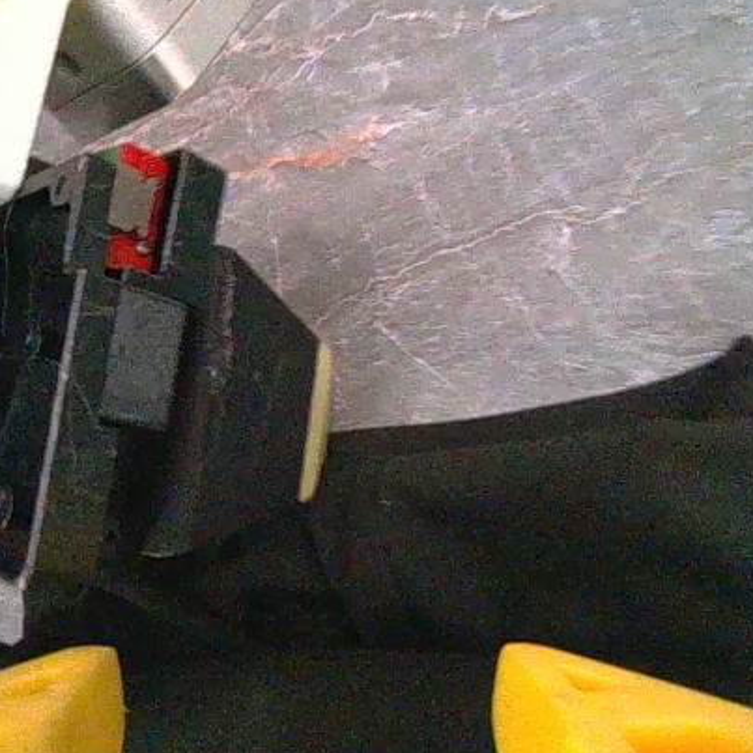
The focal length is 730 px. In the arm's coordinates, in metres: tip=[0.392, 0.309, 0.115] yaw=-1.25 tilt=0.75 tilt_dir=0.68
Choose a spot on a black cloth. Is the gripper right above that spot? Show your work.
Black cloth: at (653, 587)
Where the gripper would land: (419, 637)
Offset right in the image ≈ 0.050 m
Offset up in the image ≈ 0.011 m
Image right, in the arm's axes = (cos(yaw), sin(yaw)) = (cos(-1.25), sin(-1.25)) = (0.315, -0.949)
Image up, in the arm's axes = (-sin(yaw), cos(yaw)) = (0.949, 0.315)
Move = offset right × image right + offset up × image up = 0.050 × (0.315, -0.949) + 0.011 × (0.949, 0.315) = (0.026, -0.044) m
New position = tip + move = (0.392, 0.309) + (0.026, -0.044) = (0.418, 0.265) m
Distance to move = √(0.026² + (-0.044)²) = 0.051 m
Lined up (within 0.02 m)? 0.051 ≥ 0.02, so no
